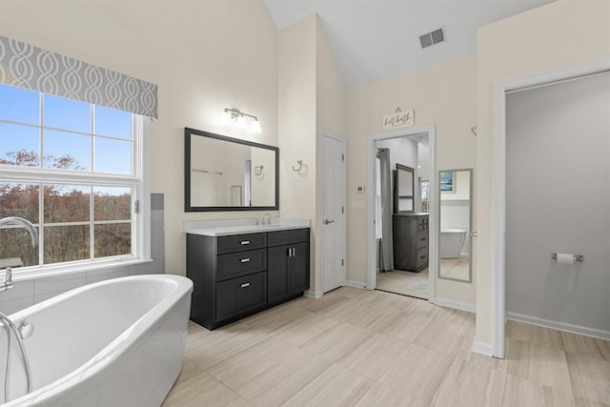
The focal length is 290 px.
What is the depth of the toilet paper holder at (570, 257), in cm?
262.9
